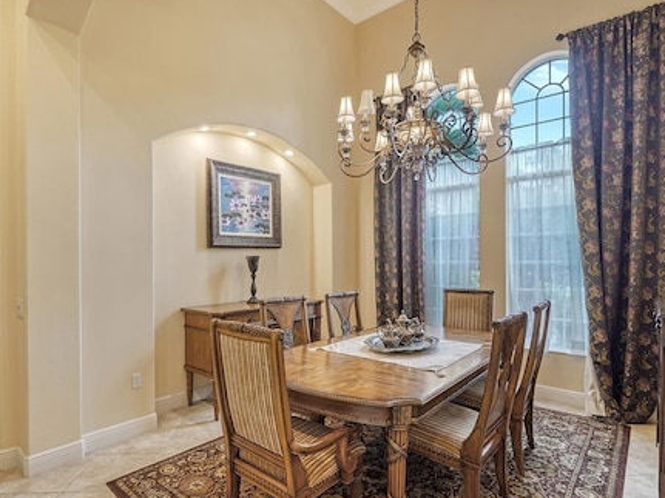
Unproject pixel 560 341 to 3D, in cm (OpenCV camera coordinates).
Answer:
(214, 88, 400)

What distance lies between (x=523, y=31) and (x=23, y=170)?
4.49m

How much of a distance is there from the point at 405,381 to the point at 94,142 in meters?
2.68

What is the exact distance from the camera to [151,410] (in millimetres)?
3172

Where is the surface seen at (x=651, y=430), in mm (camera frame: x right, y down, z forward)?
(2460, 1416, 3315)

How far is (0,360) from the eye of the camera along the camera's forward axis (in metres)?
2.51

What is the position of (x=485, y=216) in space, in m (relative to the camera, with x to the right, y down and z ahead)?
(1.55, -0.33, 4.31)

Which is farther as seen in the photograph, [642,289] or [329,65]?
[329,65]

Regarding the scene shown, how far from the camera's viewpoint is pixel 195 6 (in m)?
3.60

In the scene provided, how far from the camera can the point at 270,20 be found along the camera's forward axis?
4.37 metres

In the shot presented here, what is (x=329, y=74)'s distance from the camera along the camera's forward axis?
5104 mm

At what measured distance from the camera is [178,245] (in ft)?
12.2

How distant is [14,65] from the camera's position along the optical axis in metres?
2.52

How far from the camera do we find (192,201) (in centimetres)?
383

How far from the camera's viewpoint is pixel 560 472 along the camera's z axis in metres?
2.63

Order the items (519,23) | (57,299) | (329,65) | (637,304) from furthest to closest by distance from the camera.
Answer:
(329,65), (519,23), (637,304), (57,299)

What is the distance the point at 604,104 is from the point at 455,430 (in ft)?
10.2

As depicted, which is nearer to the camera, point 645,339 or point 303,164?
point 645,339

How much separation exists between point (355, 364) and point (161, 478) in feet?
4.66

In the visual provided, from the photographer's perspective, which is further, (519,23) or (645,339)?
(519,23)

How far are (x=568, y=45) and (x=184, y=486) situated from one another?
4.71 m

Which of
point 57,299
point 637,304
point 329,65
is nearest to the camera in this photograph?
point 57,299

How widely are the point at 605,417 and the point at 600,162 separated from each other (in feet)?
7.05
